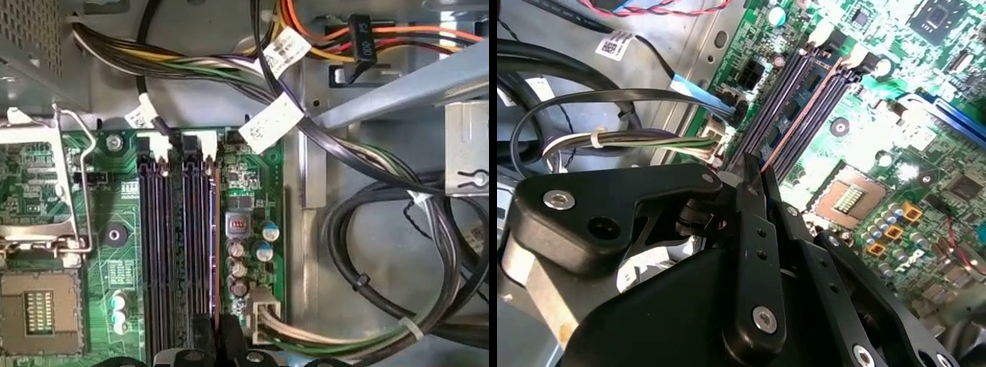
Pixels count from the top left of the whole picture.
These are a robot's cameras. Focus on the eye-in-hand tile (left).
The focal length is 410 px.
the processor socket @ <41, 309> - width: 0.04 meters.
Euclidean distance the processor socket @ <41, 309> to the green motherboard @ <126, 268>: 0.05 meters.
